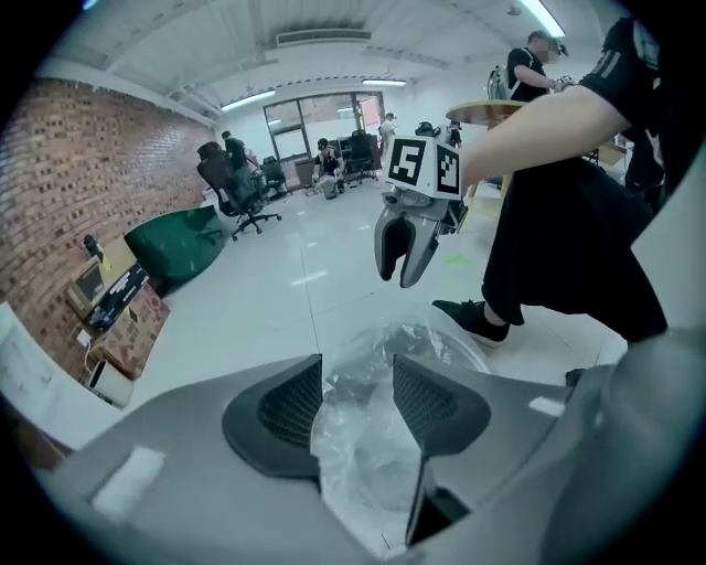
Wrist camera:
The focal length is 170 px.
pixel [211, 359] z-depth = 56.3 centimeters.
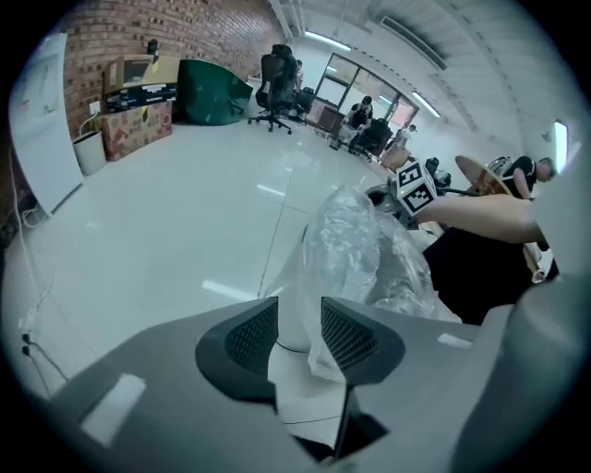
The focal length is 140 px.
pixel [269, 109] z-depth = 152.0 centimeters.
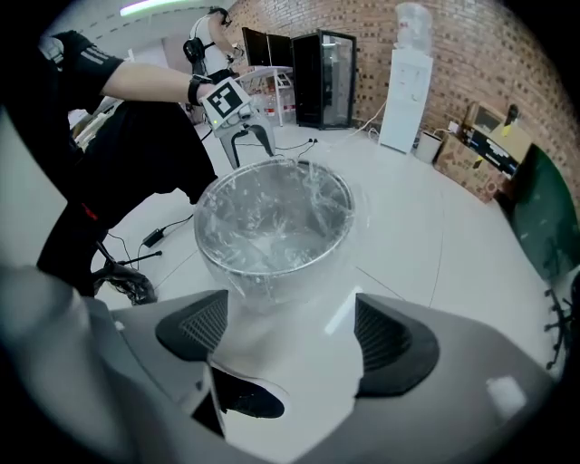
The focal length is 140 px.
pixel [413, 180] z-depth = 67.5 centimeters.
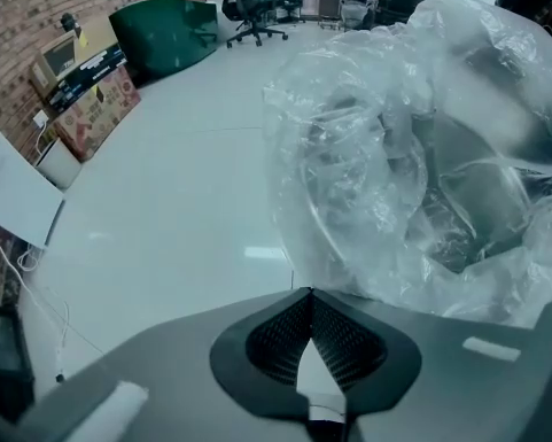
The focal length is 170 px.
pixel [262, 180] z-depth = 49.2 centimeters.
